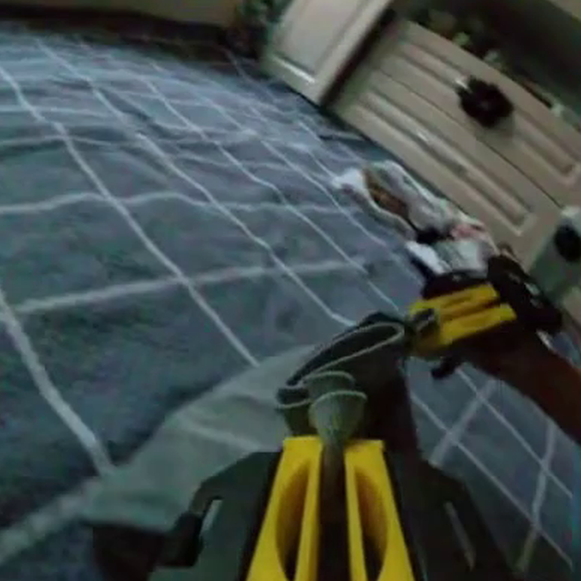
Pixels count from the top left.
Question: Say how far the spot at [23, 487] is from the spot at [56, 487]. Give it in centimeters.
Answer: 2.3cm

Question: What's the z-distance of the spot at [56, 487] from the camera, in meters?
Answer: 0.236m

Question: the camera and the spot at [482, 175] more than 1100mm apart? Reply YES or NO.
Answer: YES

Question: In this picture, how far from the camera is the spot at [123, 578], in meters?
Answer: 0.206m

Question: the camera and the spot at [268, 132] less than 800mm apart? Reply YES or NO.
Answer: NO

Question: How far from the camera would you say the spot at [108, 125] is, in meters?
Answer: 0.794m

